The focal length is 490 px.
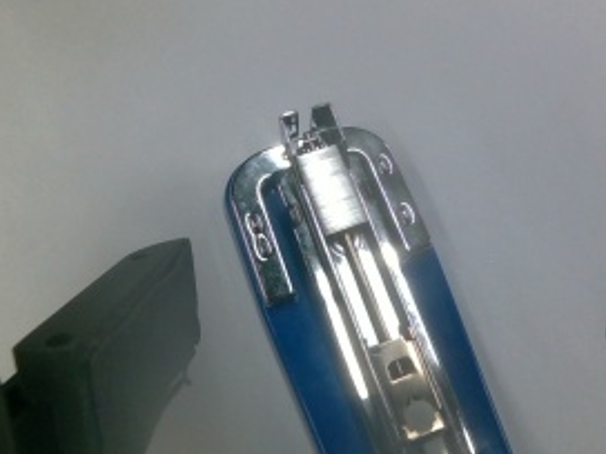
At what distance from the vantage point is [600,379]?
0.477ft

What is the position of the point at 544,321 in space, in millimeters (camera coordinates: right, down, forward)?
(80, 31, 151)

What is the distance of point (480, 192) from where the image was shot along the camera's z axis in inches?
6.52

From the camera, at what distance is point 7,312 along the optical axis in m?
0.157

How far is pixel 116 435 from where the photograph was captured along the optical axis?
6.7 centimetres

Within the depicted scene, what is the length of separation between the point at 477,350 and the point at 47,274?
137 mm

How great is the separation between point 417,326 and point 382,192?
42mm

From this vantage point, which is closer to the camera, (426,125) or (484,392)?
(484,392)

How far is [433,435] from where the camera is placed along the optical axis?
0.113 m

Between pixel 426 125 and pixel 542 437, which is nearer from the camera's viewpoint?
pixel 542 437

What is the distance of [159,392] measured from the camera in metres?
0.080

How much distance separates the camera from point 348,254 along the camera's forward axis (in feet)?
0.420

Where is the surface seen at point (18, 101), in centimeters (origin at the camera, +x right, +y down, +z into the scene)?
(-9.7, -4.4, 17.9)

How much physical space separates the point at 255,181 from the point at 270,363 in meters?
0.056

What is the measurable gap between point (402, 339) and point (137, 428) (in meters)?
0.068

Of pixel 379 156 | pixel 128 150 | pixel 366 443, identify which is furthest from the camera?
pixel 128 150

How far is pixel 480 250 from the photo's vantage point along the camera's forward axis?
159 millimetres

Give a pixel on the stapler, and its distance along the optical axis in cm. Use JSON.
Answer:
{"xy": [368, 330], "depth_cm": 12.3}
